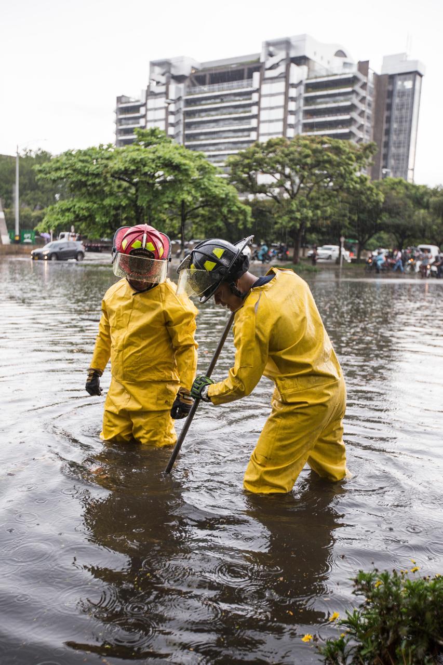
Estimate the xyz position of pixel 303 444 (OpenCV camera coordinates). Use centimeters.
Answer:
(47, 65, 371)

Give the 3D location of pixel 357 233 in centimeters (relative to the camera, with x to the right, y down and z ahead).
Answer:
(1113, -814, 5247)

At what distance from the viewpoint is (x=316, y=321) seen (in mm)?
3635

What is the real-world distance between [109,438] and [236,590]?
80.2 inches

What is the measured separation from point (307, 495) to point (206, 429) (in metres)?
1.61

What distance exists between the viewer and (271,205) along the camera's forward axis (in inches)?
1555

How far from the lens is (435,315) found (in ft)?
52.0

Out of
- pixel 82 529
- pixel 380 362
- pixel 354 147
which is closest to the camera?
pixel 82 529

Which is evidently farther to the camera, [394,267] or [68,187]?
[394,267]

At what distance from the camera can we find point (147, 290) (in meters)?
4.42

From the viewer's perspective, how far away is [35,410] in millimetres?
5836

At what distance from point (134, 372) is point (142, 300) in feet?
1.69

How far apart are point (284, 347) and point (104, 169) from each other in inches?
1025

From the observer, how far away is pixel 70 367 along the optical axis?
25.9 feet

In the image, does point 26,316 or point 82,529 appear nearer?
point 82,529

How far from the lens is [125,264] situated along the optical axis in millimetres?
4336

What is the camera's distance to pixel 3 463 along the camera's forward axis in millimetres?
4453

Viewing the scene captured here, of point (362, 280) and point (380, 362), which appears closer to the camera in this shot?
point (380, 362)

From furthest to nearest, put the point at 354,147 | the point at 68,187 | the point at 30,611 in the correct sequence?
the point at 354,147 > the point at 68,187 > the point at 30,611

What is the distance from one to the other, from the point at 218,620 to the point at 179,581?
0.36m

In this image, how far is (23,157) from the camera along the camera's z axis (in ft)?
222

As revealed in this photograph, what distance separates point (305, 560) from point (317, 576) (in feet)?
0.54

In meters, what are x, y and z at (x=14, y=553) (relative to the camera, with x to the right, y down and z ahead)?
(-1.04, 1.11, 3.22)
